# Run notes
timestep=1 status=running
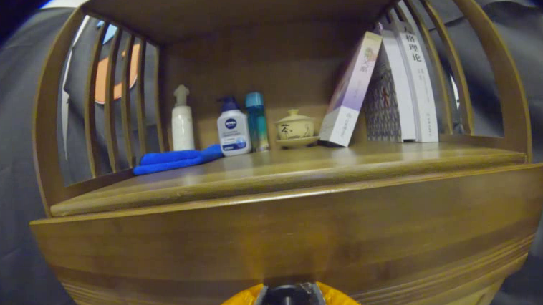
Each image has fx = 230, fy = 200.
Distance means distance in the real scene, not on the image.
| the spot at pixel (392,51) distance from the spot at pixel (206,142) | 0.42 metres |
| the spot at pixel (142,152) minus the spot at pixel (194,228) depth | 0.28 metres |
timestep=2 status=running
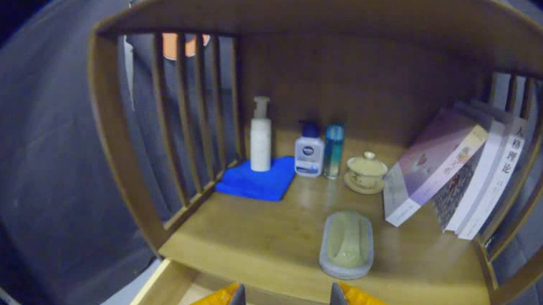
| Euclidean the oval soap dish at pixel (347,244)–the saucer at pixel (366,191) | 0.19 metres |
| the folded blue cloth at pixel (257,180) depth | 0.44 metres |
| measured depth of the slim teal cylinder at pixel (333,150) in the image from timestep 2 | 0.46 metres |
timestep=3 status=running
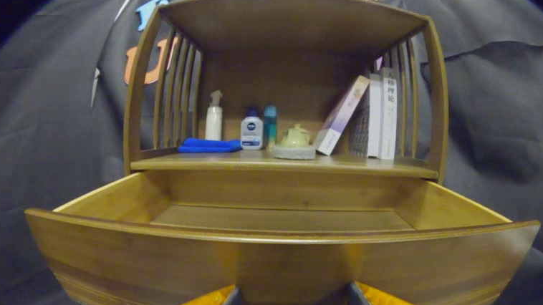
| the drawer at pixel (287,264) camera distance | 0.11 metres |
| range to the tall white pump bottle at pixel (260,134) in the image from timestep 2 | 0.48 metres |
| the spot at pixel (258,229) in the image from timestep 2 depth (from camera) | 0.34 metres |
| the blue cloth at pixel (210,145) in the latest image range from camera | 0.54 metres |
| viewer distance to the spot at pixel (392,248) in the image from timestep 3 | 0.11 metres |
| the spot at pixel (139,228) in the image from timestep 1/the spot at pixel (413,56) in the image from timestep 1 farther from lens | The spot at pixel (413,56) in the image from timestep 1 |
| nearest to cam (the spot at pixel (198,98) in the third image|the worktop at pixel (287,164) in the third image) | The worktop at pixel (287,164) in the third image |
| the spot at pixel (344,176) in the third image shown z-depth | 0.42 metres |
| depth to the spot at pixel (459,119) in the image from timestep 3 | 0.74 metres |
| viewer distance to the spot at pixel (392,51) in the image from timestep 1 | 0.30 metres |
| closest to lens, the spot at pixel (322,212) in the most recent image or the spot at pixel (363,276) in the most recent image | The spot at pixel (363,276) in the most recent image |
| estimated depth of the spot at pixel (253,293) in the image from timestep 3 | 0.12 metres |
